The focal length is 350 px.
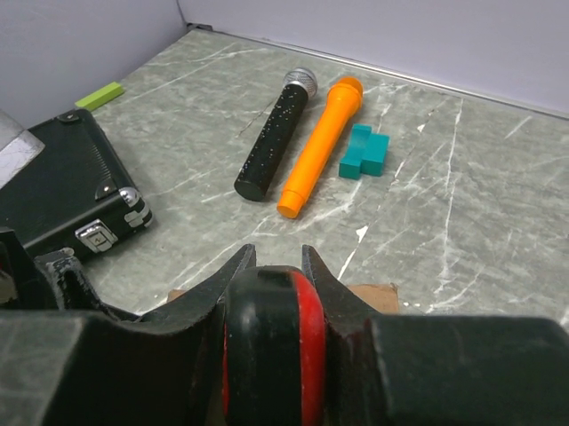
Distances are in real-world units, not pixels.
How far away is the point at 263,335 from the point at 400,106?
0.505 metres

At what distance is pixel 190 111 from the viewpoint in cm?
54.4

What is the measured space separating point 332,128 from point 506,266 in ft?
0.823

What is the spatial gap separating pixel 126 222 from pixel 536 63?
56.3 centimetres

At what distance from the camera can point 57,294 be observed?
0.426ft

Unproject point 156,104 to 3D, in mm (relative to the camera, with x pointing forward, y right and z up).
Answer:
(563, -217, 173)

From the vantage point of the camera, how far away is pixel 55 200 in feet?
1.214

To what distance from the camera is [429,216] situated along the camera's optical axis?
15.56 inches

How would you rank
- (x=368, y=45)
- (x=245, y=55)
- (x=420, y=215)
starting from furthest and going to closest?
1. (x=245, y=55)
2. (x=368, y=45)
3. (x=420, y=215)

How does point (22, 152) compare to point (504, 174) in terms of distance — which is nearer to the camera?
point (22, 152)

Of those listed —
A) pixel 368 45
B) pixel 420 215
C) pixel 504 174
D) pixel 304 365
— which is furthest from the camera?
pixel 368 45

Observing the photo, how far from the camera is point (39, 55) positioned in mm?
529

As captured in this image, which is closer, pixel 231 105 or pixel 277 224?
pixel 277 224

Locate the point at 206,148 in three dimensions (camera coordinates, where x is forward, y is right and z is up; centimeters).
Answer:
(49.1, -11.8, 8.8)

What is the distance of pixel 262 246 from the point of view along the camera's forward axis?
38.9cm

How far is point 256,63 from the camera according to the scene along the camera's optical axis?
61.3 cm

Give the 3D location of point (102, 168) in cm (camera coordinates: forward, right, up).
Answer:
(39.2, -21.2, 4.8)

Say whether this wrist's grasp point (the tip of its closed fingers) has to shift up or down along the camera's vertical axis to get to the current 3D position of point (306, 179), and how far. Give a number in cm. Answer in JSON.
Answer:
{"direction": "up", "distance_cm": 5.5}

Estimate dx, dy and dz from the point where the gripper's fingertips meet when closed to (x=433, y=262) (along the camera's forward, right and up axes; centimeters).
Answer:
(21.3, 15.3, -3.5)

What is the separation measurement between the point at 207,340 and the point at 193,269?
1.059 ft

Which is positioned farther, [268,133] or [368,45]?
[368,45]

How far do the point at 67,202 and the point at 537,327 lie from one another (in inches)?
16.64

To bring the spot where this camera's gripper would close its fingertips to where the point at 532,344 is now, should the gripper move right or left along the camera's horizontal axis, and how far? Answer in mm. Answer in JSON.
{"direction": "right", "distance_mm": 28}

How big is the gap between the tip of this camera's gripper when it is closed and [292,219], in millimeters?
258

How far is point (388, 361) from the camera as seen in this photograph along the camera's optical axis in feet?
0.108

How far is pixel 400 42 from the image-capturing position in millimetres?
546

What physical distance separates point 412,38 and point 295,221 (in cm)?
35.4
